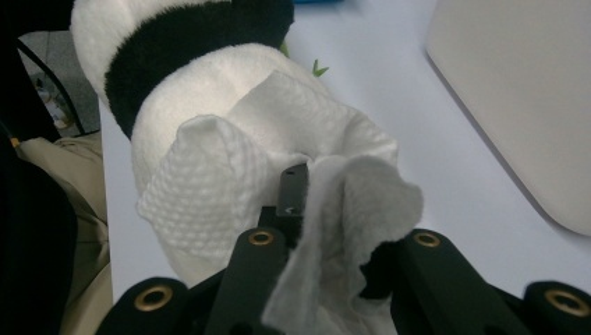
<question>distance camera the spot at pixel (48,41)
I need it in inches.</question>
<answer>around 56.2 inches</answer>
<question>Along the viewing direction, how far away is the spot at pixel (346,298)? I need it in inches.</question>
<answer>around 3.2 inches</answer>
<question>Tell me the distance from the viewpoint to the spot at pixel (356,173). I need it in inches.</question>
<answer>around 3.4 inches</answer>
<question>Based on this photo, what's the distance between the spot at pixel (48,41) and the spot at pixel (43,162)? I need it in inches.</question>
<answer>around 58.9 inches</answer>
<question>Determine whether the spot at pixel (43,162) is positioned at a distance of less than 10 inches from the camera.</question>
<answer>no</answer>
<question>Can you tell if the spot at pixel (402,66) is more than 20 inches away from the camera?</question>
<answer>no</answer>
<question>Can you estimate how far the spot at pixel (85,263) is from the spot at pixel (542,73)? I need it in inches.</question>
<answer>around 17.5 inches</answer>
<question>Which has more distance from the camera: the spot at pixel (85,263) or the spot at pixel (542,73)?</question>
<answer>the spot at pixel (85,263)</answer>
